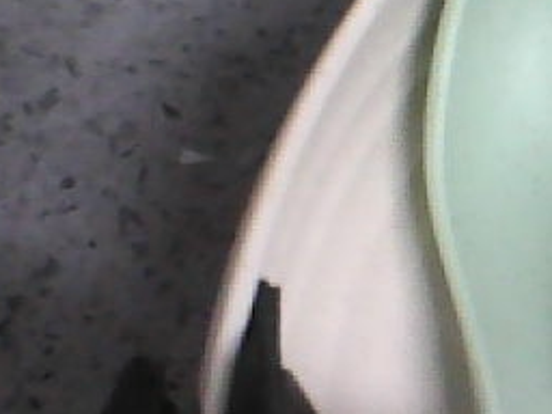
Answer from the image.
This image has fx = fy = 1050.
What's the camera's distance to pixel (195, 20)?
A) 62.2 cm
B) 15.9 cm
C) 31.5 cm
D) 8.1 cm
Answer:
B
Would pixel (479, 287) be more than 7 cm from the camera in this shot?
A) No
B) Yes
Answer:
B
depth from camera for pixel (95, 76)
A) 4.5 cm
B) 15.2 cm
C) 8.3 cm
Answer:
B
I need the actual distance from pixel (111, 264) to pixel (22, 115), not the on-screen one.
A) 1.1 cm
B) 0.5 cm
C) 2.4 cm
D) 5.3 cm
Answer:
C
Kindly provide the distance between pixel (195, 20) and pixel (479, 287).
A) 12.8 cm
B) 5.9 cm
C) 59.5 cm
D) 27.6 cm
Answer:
B
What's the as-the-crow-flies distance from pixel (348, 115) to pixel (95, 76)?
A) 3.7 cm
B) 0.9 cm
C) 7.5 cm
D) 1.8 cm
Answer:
A
